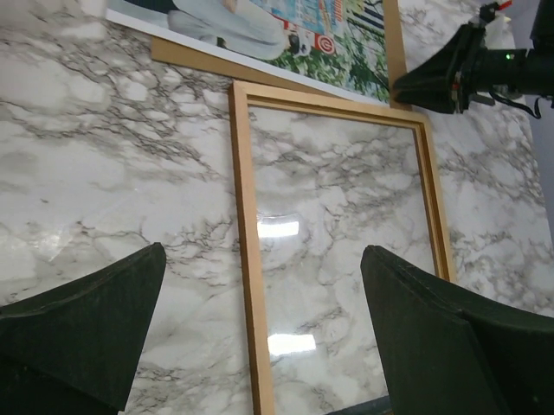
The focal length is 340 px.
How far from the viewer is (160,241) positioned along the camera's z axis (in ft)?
1.104

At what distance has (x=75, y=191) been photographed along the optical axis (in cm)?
30.9

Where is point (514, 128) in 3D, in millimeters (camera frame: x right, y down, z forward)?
(499, -177, 712)

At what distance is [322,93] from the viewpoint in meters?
0.465

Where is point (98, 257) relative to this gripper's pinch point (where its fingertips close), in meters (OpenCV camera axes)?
(-0.159, 0.023, 0.159)

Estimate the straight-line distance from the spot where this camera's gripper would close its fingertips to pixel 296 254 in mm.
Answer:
262

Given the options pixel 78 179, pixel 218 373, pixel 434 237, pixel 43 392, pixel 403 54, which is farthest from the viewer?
pixel 403 54

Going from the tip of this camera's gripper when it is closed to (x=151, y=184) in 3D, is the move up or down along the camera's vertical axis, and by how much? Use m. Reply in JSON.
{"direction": "up", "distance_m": 0.046}

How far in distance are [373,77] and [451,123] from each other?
0.192 meters

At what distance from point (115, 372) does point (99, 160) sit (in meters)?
0.271

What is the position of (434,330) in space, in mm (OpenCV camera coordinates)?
(38, 29, 82)

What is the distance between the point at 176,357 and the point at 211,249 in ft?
0.361

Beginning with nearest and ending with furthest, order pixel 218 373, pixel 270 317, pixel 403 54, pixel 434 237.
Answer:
pixel 218 373
pixel 270 317
pixel 434 237
pixel 403 54

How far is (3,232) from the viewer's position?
10.99 inches

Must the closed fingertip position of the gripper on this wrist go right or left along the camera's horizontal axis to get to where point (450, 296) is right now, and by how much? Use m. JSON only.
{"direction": "right", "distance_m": 0.050}

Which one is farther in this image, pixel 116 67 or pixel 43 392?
pixel 116 67

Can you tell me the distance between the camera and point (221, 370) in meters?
0.343

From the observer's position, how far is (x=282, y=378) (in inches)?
14.65

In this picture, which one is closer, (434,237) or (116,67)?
(116,67)

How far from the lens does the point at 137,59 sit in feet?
1.170

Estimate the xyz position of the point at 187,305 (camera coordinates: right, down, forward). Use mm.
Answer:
(-92, 94, 338)

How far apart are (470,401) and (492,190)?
672 millimetres

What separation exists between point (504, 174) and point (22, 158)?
76.2 cm

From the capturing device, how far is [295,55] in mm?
455

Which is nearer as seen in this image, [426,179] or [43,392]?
[43,392]

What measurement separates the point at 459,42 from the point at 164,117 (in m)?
0.407

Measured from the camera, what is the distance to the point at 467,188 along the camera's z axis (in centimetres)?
59.4
